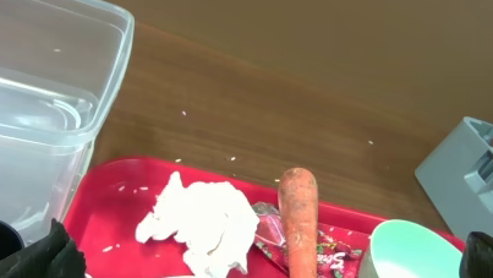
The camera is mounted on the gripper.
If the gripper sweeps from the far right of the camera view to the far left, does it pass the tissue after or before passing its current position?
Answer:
After.
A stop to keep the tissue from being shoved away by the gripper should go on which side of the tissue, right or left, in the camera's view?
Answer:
Left.
